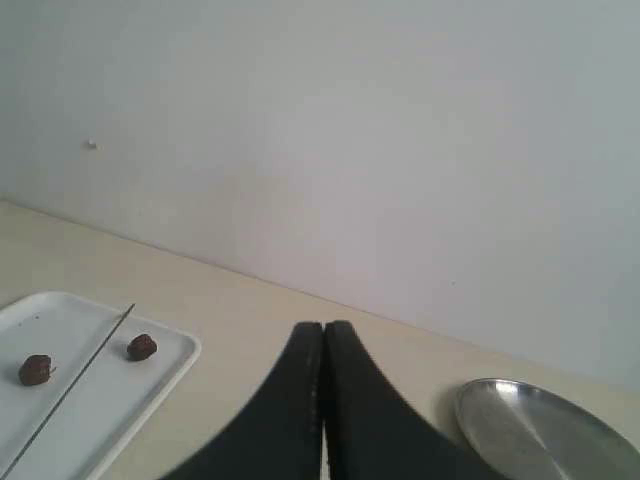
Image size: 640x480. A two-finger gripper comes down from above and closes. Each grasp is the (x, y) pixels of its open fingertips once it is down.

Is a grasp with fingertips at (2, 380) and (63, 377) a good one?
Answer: Yes

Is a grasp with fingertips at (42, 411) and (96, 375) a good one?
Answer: No

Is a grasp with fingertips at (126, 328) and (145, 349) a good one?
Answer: No

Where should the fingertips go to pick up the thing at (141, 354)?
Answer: [[128, 338], [149, 375]]

